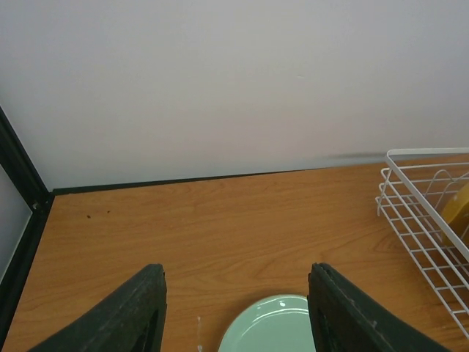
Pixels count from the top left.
| pre-approach fingertip alignment for the pale teal dish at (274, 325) (mm; count right and up as positive) | [48, -238] |
